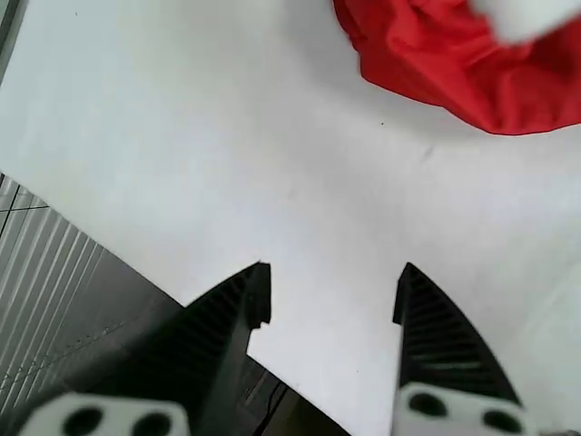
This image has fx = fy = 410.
Query: The spot at [568, 386] — depth in mm? Tell me briefly.
Result: I'd estimate 226 mm.
Query: Depth of the spot at [385, 231] from the viewer in mm? Tell me briefly.
Result: About 243 mm from the camera.
Query: Quick sanity check: the spot at [73, 220] more than 400 mm out from the camera? Yes or no?
Result: no
Query: distance from the spot at [73, 220] to the spot at [568, 386] in mm? Tell me briefly.
Result: That's roughly 336 mm.
Query: Would you say the spot at [366, 352] sits under 100 mm away from the camera? Yes or no?
Result: no
Query: I'm checking: the spot at [489, 36] further than 90 mm from the camera? Yes or no?
Result: yes
